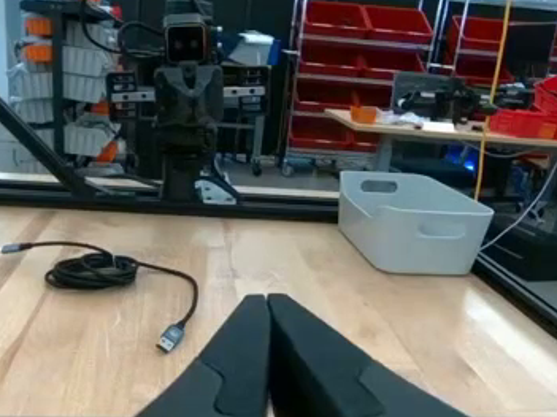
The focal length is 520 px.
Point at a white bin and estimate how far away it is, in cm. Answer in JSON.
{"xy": [413, 224], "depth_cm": 56.7}
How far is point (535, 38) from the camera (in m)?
3.506
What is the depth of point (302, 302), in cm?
51.8
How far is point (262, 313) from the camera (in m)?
0.094
